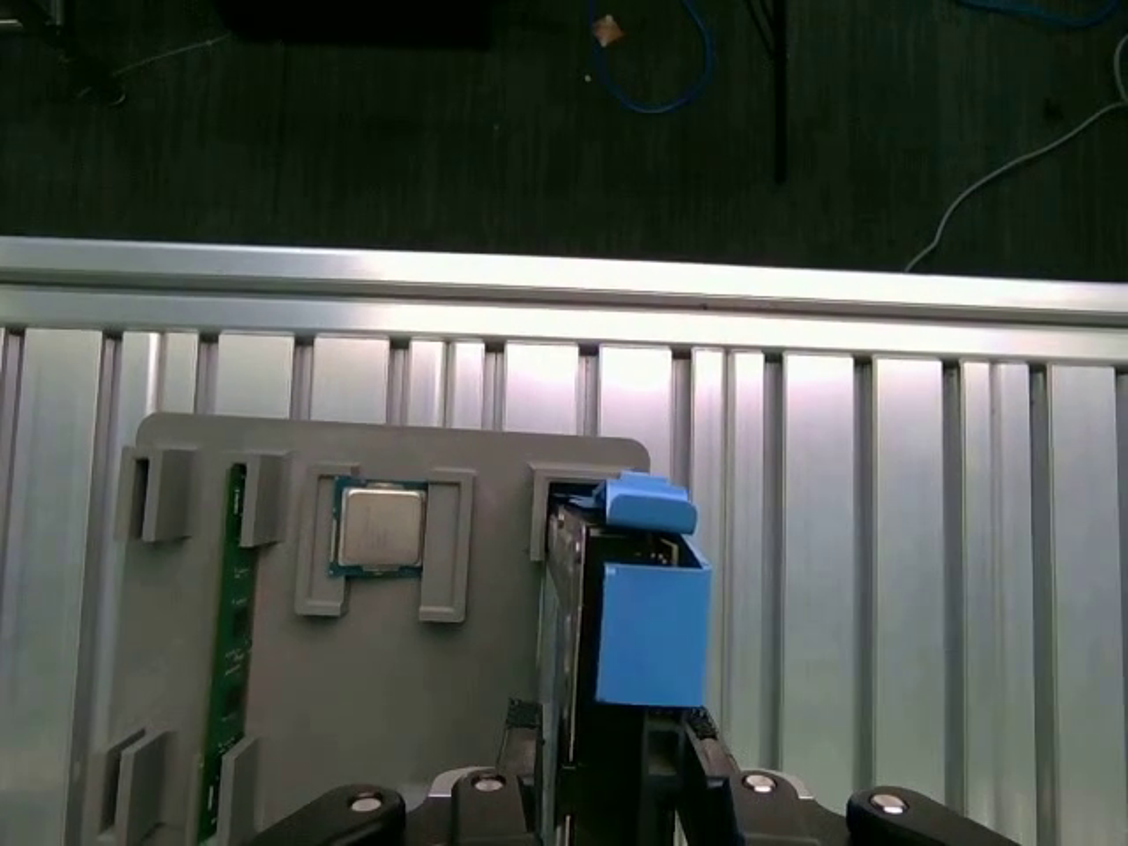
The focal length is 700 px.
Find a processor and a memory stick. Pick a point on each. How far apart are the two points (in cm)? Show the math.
Processor: pixel (376, 526), depth ≈ 26.5 cm
Memory stick: pixel (228, 672), depth ≈ 25.2 cm
Offset in the image plane ≈ 7.3 cm
Depth offset = 26.5 − 25.2 = 1.3 cm
Straight-line distance = √(offset in the image plane² + depth offset²) = √(7.3² + 1.3²) = 7.4 cm
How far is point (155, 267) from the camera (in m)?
0.28
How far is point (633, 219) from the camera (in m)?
1.13
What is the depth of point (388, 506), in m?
0.27
